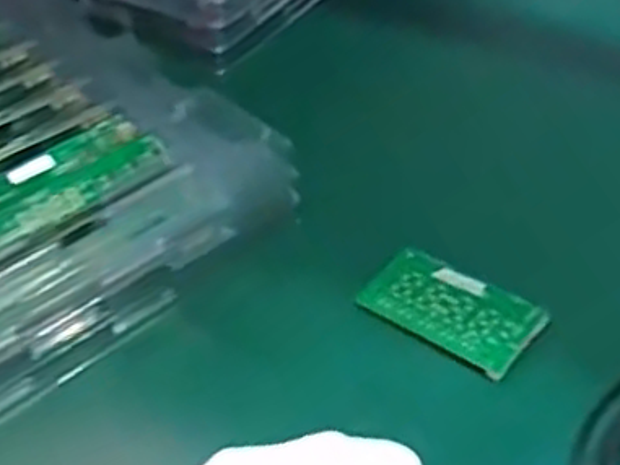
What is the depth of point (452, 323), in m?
0.642
